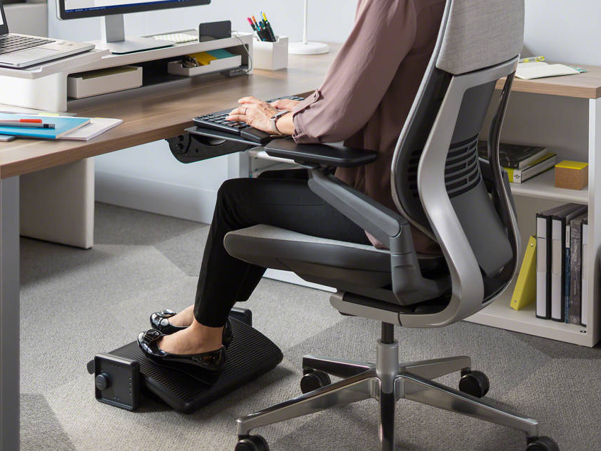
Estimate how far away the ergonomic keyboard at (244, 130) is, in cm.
182.3
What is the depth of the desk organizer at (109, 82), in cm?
211.6
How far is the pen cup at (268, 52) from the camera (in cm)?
261.1
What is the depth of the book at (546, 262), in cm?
262.9
